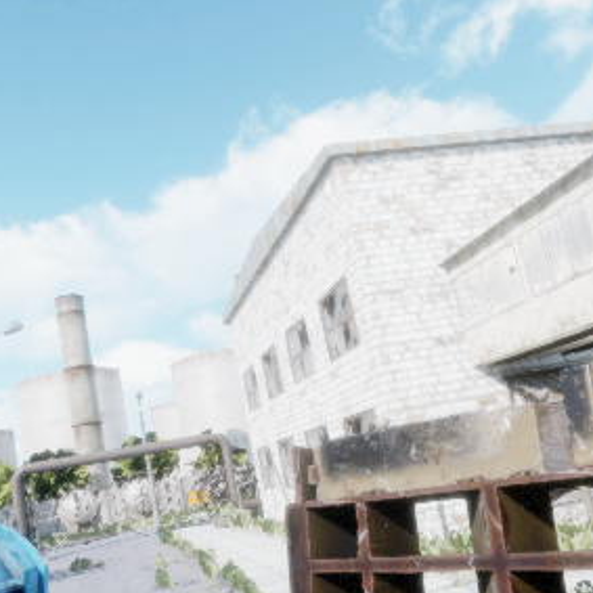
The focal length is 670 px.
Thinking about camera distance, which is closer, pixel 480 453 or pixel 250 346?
pixel 480 453

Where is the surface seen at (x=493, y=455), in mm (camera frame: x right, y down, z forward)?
(1798, 1510, 6337)

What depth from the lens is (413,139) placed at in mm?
20522

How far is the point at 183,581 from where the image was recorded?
1824 cm

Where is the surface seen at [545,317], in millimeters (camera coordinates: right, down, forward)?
(5605, 587, 16097)

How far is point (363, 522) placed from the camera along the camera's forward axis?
685cm

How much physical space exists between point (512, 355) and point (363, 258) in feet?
15.4

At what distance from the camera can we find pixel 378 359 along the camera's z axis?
61.1ft

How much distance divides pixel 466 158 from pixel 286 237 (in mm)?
7096

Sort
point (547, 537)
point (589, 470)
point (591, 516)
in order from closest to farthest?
1. point (589, 470)
2. point (547, 537)
3. point (591, 516)

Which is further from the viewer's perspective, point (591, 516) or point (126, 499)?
point (126, 499)

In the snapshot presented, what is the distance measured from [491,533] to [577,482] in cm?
87

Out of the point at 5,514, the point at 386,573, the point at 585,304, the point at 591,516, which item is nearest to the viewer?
the point at 386,573

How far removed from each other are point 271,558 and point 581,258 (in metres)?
13.0

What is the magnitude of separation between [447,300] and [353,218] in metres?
3.51

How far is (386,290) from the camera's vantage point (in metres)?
19.2

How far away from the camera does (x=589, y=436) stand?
5714 mm

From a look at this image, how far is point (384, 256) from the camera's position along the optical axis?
1944cm

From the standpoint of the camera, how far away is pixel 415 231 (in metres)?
19.9

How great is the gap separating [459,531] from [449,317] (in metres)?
5.92

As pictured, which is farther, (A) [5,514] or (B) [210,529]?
(A) [5,514]

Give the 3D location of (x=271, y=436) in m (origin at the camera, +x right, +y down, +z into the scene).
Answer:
(-1.25, 6.69, 30.93)

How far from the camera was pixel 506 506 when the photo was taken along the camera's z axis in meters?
5.97
